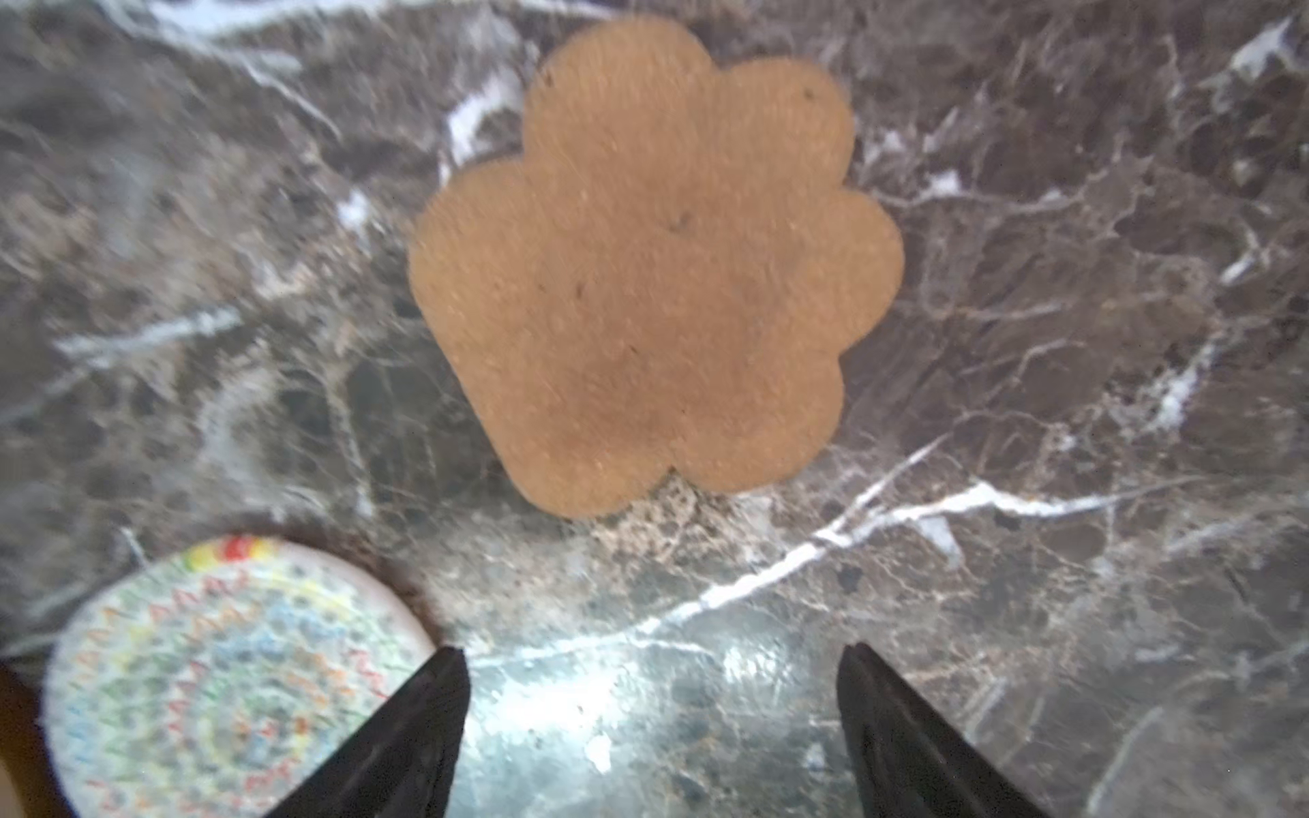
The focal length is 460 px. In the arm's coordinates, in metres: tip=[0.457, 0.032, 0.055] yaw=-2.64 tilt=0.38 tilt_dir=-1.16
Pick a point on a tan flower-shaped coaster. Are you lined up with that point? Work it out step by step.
Tan flower-shaped coaster: pixel (652, 274)
Spot straight below the gripper: (639, 579)
Gap right in the picture ≈ 0.004 m
Gap up in the picture ≈ 0.081 m
Picture right, in the arm's axes = (cos(yaw), sin(yaw)) = (cos(-2.64), sin(-2.64)) = (-0.877, -0.481)
Picture up, in the arm's axes = (-sin(yaw), cos(yaw)) = (0.481, -0.877)
Move = gap right × picture right + gap up × picture up = 0.004 × (-0.877, -0.481) + 0.081 × (0.481, -0.877) = (0.035, -0.073) m
Goal = tip + move = (0.457, 0.032) + (0.035, -0.073) = (0.492, -0.041) m
Length of the move = √(0.035² + (-0.073)²) = 0.081 m
Lined up (within 0.02 m)? 0.081 ≥ 0.02, so no
